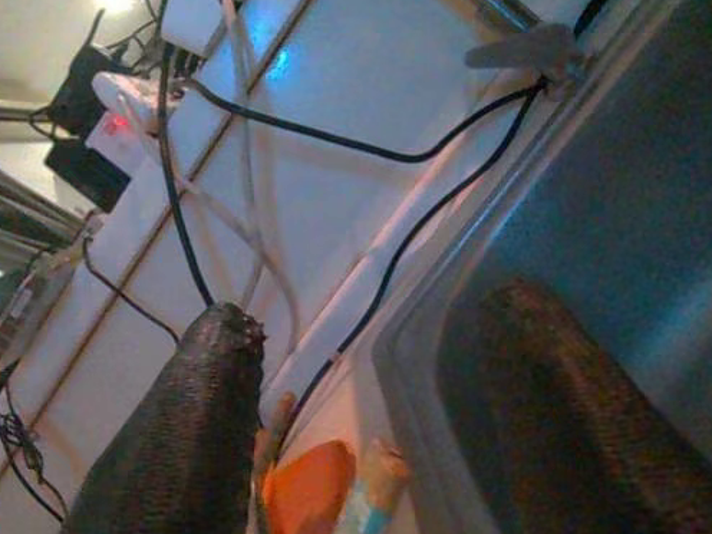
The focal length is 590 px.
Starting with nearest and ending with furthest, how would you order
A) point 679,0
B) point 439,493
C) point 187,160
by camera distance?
point 439,493 → point 679,0 → point 187,160

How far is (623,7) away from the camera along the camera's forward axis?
430 millimetres

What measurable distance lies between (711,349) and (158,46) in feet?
1.58

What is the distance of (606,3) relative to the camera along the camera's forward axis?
458mm

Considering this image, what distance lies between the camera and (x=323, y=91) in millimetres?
467

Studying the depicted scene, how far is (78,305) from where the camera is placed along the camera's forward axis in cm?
47.8

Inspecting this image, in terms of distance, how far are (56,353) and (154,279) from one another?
110 millimetres

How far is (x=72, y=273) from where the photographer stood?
0.47 metres

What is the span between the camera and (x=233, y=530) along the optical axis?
66mm

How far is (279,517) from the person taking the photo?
363 millimetres

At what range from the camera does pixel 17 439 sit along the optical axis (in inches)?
18.77

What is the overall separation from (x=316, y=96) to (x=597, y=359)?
1.385ft

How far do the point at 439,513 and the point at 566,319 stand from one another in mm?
199

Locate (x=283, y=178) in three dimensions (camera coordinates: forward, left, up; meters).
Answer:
(0.486, 0.061, 0.073)

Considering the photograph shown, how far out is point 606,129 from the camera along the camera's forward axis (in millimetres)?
397

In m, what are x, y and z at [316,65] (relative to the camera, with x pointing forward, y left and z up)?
(0.462, 0.032, 0.158)

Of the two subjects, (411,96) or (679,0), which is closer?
(679,0)

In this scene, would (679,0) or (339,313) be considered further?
(339,313)

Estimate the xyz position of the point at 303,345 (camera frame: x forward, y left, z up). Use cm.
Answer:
(51.8, 4.8, -7.1)

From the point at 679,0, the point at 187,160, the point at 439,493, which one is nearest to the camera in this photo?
the point at 439,493

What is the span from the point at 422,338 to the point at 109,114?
33.4 cm

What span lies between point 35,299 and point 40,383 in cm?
9.5

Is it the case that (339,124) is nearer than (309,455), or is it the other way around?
(309,455)
